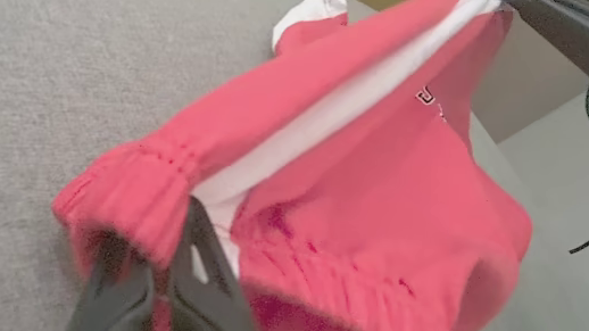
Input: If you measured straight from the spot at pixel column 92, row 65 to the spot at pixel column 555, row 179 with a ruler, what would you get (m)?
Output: roughly 1.009 m
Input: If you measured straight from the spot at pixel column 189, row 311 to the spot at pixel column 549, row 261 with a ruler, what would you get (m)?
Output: roughly 0.497 m
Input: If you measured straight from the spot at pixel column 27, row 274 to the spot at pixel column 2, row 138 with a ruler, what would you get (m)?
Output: roughly 0.044 m
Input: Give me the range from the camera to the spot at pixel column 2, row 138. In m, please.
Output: roughly 0.150 m
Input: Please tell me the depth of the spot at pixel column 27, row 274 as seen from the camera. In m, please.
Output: roughly 0.134 m
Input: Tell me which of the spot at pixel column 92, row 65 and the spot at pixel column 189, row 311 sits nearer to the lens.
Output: the spot at pixel column 189, row 311
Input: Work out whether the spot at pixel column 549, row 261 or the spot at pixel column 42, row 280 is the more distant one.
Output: the spot at pixel column 549, row 261
